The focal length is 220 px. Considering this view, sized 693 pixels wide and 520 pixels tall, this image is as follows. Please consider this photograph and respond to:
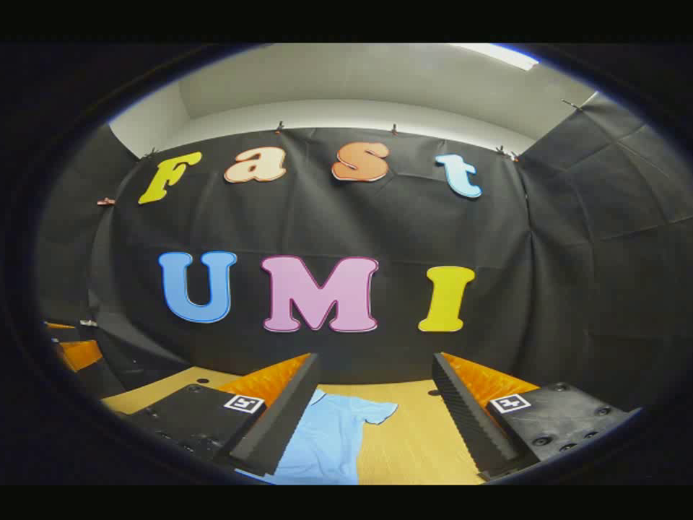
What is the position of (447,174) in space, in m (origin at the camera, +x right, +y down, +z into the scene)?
(0.342, -0.356, 0.658)

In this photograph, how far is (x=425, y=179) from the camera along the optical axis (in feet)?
2.130

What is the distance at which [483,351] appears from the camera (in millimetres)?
687

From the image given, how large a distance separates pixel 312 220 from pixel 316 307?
0.298 meters

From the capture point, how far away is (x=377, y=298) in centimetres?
67.2

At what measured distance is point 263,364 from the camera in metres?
0.670

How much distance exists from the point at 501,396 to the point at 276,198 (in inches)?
27.59

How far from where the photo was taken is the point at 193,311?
61.8 cm

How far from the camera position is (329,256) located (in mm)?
652

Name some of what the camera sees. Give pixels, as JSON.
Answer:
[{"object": "shirt", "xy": [328, 441]}]

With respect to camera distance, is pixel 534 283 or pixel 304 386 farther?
pixel 534 283

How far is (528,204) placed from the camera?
24.50 inches

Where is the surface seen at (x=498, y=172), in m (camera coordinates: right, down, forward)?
(0.603, -0.435, 0.659)

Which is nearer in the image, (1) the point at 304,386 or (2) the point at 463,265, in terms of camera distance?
(1) the point at 304,386

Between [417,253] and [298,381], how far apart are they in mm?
628

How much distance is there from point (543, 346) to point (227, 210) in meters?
1.294

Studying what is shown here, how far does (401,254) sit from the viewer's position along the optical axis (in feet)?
2.184
